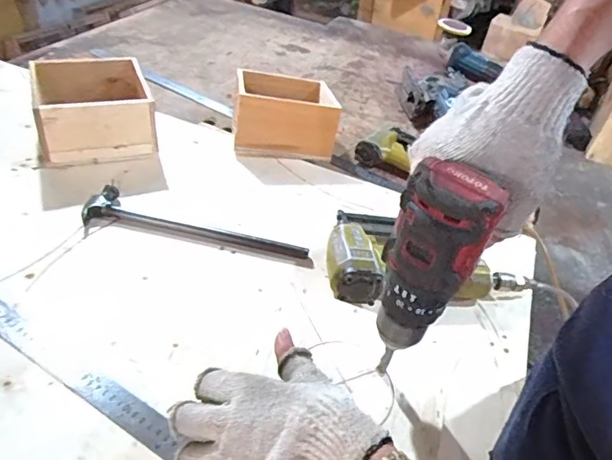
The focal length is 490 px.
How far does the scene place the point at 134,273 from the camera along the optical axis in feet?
1.93

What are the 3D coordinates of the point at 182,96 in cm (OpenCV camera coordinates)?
(-25.4, -27.3, 99.9)

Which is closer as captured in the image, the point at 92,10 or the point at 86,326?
the point at 86,326

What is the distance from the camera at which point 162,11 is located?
133.7cm

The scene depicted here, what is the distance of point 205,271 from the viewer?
23.93 inches

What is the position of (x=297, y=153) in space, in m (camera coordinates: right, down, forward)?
(-0.014, -0.127, 0.807)

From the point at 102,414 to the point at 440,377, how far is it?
0.34 metres

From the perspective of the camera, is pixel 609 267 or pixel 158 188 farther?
pixel 609 267

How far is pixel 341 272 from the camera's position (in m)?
0.56

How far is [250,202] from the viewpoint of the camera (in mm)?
712

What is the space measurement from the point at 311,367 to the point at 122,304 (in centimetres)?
27.5

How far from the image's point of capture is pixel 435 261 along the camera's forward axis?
0.29m

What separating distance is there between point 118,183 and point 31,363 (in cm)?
30.5

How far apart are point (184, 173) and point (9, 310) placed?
0.31m

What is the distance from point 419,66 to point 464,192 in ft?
3.35

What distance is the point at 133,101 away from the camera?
0.71m

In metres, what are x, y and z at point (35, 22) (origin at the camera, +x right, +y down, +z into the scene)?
(-0.966, -0.739, 1.733)

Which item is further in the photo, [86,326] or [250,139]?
[250,139]

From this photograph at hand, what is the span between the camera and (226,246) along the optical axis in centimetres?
63.6

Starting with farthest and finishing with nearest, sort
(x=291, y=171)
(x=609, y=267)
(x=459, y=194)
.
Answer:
1. (x=609, y=267)
2. (x=291, y=171)
3. (x=459, y=194)

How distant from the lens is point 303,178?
2.540 ft

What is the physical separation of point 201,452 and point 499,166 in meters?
0.28

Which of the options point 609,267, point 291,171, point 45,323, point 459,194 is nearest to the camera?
point 459,194
